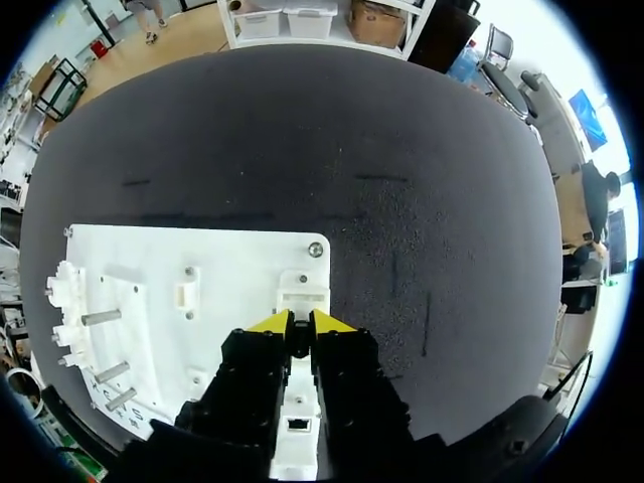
1. Please identify which of pixel (x=438, y=363) and pixel (x=273, y=76) is nearest the camera.
pixel (x=438, y=363)
2. Please identify which of pixel (x=187, y=320) and pixel (x=396, y=155) is nearest the camera.
pixel (x=187, y=320)
3. Camera distance of pixel (x=456, y=328), in cm? Number only.
14.3
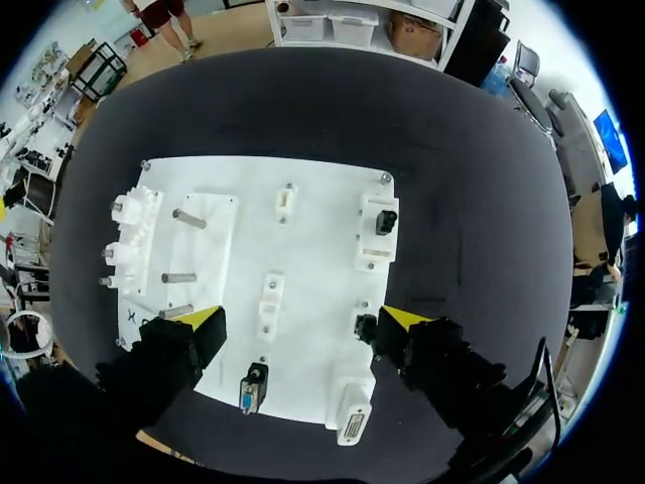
4. Camera distance of pixel (x=134, y=291), in cm? Number only.
17.1
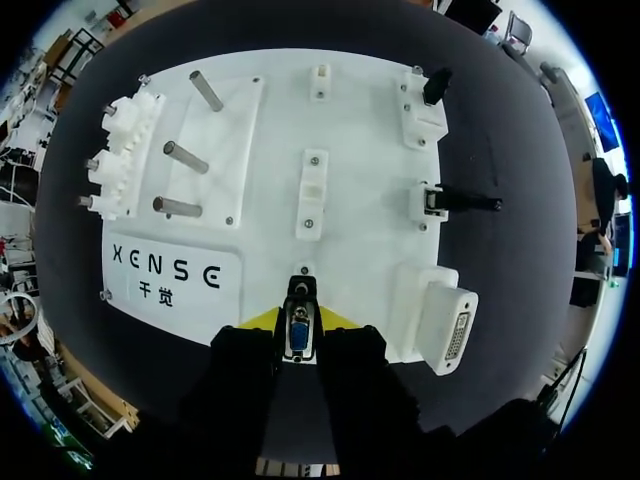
5. Camera distance of pixel (x=187, y=167), in cm? Number only.
12.8
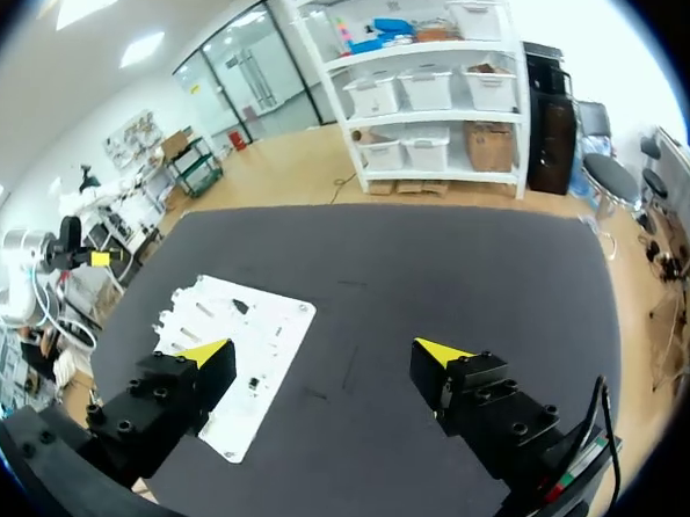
6. Camera distance of pixel (x=384, y=131), in cm? Number only.
135.1
